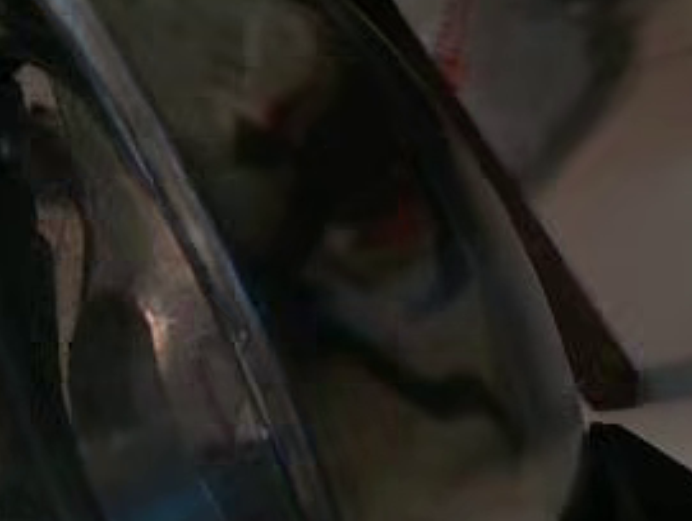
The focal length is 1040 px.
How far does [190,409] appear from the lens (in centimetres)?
15.0

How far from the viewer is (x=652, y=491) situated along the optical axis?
0.265ft

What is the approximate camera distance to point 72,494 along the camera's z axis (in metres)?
0.17

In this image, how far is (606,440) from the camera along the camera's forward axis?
0.09m
